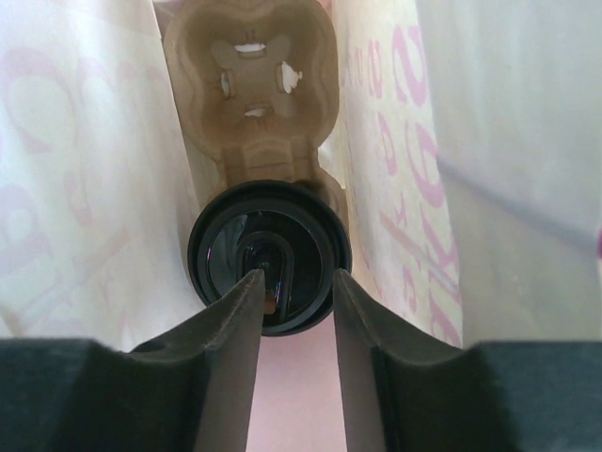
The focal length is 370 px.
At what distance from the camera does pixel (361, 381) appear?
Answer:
I'd estimate 7.5 centimetres.
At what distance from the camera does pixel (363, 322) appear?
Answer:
I'd estimate 9.0 centimetres.
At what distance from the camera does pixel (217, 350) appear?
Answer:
I'd estimate 7.0 centimetres.
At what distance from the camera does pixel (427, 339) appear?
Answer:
I'd estimate 7.9 centimetres.
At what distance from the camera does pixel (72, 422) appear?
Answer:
I'd estimate 3.1 centimetres.
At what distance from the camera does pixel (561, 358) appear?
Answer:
I'd estimate 3.2 centimetres.
